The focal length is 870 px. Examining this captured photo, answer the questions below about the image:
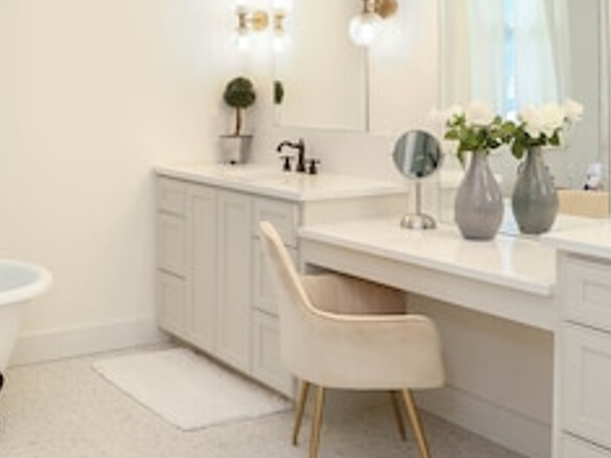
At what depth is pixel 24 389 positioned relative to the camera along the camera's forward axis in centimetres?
384

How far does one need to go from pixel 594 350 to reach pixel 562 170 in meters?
0.95

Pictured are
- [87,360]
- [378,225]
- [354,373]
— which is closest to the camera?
[354,373]

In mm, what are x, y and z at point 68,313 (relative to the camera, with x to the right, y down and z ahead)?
(-1186, 419, 4306)

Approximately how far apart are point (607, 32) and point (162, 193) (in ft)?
7.55

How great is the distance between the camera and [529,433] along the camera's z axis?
3420 millimetres

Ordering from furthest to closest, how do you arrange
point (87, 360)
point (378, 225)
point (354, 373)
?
point (87, 360) > point (378, 225) > point (354, 373)

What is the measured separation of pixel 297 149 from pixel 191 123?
635 mm

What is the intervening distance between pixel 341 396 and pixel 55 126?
183 cm

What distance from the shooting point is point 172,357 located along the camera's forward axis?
4345 millimetres

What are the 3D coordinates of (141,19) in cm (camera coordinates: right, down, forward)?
(-85, -108, 434)

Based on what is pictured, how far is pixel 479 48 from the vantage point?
11.3 feet

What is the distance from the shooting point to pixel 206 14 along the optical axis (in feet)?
14.9

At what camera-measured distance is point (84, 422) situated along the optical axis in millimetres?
3496

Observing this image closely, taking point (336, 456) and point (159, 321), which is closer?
point (336, 456)

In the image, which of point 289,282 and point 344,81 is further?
point 344,81

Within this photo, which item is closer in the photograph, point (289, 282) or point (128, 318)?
point (289, 282)

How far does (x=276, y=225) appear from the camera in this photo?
11.9 ft

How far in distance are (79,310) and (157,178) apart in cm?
78

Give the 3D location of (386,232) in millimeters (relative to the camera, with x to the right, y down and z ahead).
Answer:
(287, 4, 3384)

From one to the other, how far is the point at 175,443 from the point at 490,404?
3.93 feet

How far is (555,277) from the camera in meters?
2.63

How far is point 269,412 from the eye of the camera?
145 inches
